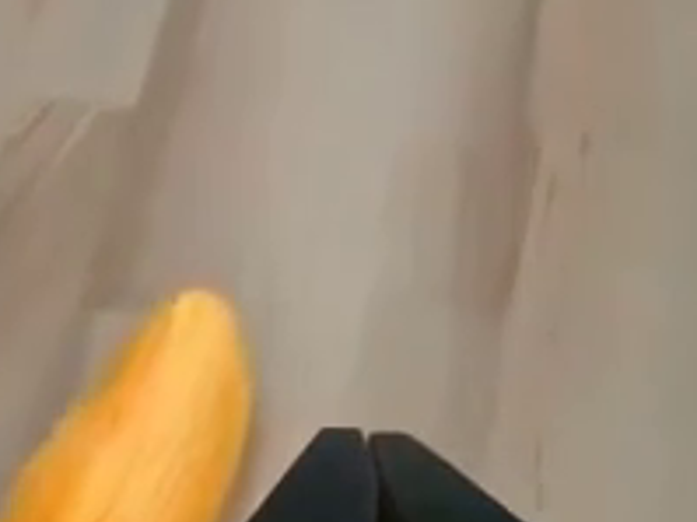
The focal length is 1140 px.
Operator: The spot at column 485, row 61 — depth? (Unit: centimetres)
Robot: approximately 42.0 cm
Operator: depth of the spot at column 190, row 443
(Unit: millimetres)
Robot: approximately 313 mm
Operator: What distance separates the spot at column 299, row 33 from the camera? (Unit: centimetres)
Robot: approximately 42.6 cm
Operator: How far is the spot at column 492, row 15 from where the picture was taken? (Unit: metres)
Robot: approximately 0.428 m
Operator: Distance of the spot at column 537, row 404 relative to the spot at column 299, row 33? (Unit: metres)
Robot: approximately 0.164 m
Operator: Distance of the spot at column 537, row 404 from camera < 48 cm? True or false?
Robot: true
